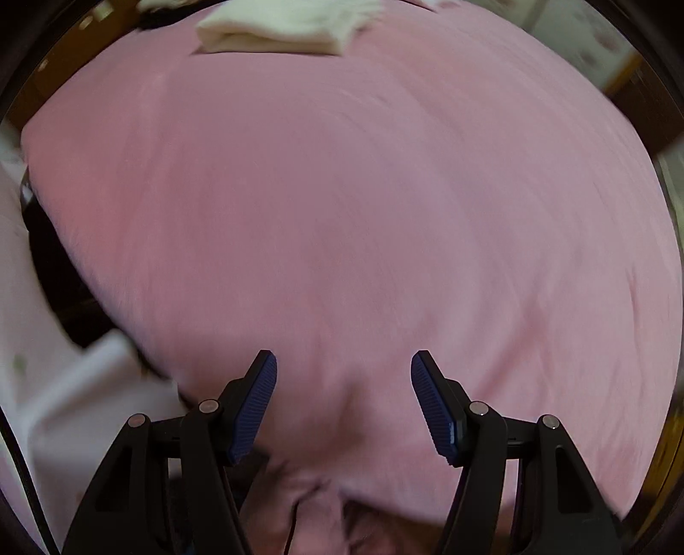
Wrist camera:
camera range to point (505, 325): 19.1 cm
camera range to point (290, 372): 18.1 cm
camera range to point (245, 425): 7.6 cm
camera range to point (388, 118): 23.3 cm
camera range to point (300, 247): 19.6 cm
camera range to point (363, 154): 21.8 cm
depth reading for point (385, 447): 17.5 cm
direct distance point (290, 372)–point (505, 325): 17.5 cm
